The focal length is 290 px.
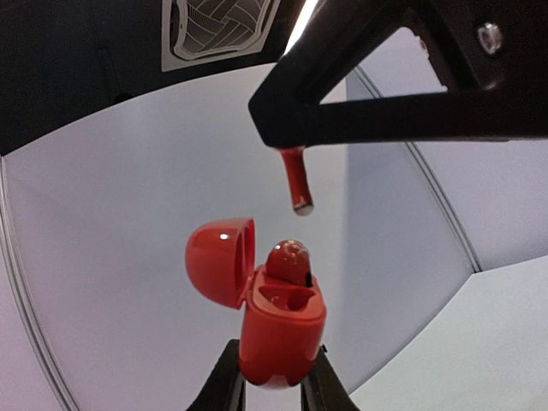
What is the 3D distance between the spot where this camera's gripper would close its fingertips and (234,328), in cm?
55.0

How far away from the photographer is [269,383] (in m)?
0.070

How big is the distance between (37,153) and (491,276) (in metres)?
1.335

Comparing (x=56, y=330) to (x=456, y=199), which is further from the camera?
(x=456, y=199)

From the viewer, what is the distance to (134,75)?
2.002 metres

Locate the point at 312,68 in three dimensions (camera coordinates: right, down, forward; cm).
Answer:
(1.0, -3.2, 6.5)

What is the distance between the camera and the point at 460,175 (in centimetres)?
80.8

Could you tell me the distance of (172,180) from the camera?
66.2 centimetres

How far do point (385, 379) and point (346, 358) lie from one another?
0.113 m

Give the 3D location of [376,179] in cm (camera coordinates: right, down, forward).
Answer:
(31.6, -6.5, 84.0)

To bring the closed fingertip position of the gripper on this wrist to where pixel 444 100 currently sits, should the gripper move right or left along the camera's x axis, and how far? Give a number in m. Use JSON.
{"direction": "right", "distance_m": 0.034}

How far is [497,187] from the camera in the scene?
69.7 cm

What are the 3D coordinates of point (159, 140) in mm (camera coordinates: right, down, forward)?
(-282, -151, 684)

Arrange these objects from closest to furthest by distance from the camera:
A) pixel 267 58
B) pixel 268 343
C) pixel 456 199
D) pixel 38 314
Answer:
1. pixel 268 343
2. pixel 38 314
3. pixel 456 199
4. pixel 267 58

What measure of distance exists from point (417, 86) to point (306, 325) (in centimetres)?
96.6

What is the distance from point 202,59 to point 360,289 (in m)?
2.271

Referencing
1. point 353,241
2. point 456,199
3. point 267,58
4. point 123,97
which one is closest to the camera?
point 353,241

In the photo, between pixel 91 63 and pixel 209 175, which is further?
pixel 91 63

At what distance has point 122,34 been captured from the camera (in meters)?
1.601

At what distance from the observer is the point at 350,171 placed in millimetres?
819

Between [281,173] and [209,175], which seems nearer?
[209,175]

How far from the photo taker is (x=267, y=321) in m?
0.068

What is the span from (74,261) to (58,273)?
0.164ft

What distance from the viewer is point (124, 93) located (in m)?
2.114

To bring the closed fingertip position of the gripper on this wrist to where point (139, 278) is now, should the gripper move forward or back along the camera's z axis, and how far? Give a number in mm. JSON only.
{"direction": "forward", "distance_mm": 478}

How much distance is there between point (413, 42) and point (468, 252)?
0.729 m

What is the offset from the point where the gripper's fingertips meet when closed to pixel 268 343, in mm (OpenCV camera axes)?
(-1, -16, -24)
